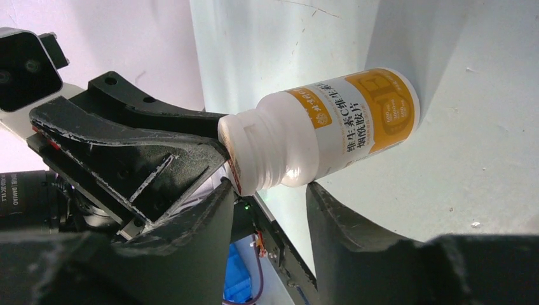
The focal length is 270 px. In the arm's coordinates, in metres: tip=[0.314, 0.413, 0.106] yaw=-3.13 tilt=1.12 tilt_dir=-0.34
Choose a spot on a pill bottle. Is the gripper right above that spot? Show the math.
Pill bottle: at (319, 125)
Where the gripper would land: (386, 147)
Error right in the picture ≈ 0.014 m (measured in the arm's xy plane; from this camera angle, the point appears left of the landing spot)
Error up in the picture ≈ 0.039 m
Picture right, in the arm's axes = (cos(yaw), sin(yaw)) = (cos(-3.13), sin(-3.13)) = (-1.000, -0.012)
Picture up, in the arm's axes = (-sin(yaw), cos(yaw)) = (0.012, -1.000)
Move = error right × picture right + error up × picture up = 0.014 × (-1.000, -0.012) + 0.039 × (0.012, -1.000) = (-0.014, -0.039) m
Goal = tip + move = (0.314, 0.413) + (-0.014, -0.039) = (0.300, 0.374) m
Length of the move = √((-0.014)² + (-0.039)²) = 0.041 m
Lined up (within 0.02 m)? 0.041 ≥ 0.02, so no
